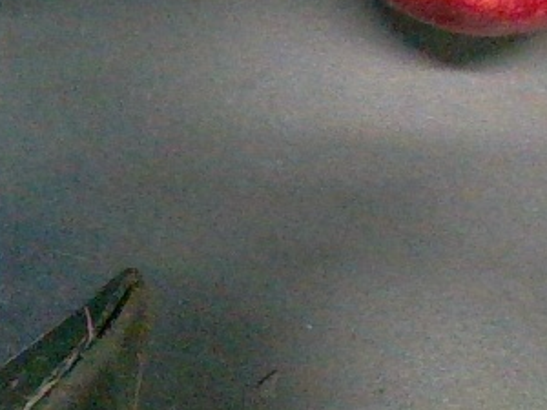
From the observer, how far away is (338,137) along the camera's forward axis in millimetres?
204

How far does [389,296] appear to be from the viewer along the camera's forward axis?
20.9 cm

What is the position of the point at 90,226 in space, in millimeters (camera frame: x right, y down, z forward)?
(-51, 6, 220)

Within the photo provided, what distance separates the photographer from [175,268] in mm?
218

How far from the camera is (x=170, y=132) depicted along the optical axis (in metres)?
0.21

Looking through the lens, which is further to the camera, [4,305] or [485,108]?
[4,305]

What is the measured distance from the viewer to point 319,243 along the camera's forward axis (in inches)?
8.26

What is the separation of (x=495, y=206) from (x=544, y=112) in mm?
30

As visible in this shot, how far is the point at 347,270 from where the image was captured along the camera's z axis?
0.689ft

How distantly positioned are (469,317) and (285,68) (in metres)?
0.09

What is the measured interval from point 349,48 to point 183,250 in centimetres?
7.5

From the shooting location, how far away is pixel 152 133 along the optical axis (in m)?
0.21

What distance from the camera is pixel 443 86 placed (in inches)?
7.75

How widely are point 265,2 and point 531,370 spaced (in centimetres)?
13.0

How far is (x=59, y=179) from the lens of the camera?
219 mm

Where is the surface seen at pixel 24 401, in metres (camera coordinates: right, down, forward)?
(-0.024, 0.019, 0.078)

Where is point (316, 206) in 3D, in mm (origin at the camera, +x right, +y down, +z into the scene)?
(13, 0, 208)

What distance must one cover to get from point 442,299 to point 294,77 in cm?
7.6

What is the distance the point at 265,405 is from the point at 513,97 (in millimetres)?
115
